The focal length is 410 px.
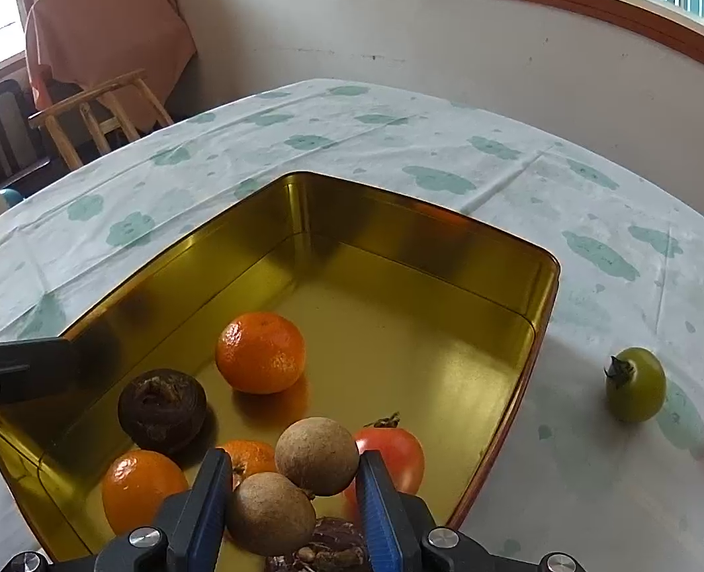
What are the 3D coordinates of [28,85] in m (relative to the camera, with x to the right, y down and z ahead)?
(-1.843, -1.343, 1.671)

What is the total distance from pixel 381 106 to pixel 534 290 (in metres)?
0.429

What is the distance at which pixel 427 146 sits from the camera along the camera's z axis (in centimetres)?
42.5

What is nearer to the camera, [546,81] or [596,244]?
[596,244]

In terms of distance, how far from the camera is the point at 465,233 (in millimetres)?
218

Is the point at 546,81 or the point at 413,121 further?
the point at 546,81

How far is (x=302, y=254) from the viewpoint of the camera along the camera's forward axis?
26.8 centimetres

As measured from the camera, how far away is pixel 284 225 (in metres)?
0.268

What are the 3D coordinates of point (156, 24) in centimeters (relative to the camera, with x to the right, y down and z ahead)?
(-94.3, -145.7, 166.8)

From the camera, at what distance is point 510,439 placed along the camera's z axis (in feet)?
0.553

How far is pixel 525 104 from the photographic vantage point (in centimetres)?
89.9

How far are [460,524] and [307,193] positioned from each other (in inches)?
8.47

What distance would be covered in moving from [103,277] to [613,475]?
0.342 m

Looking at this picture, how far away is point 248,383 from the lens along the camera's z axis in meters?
0.167

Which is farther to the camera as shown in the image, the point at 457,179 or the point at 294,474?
the point at 457,179

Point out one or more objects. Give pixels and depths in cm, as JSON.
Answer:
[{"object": "gold tray", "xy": [422, 207], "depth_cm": 22.5}, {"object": "green tomato", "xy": [635, 384], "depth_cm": 15.9}]

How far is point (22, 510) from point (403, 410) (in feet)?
0.537

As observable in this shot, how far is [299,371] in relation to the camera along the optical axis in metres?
0.177
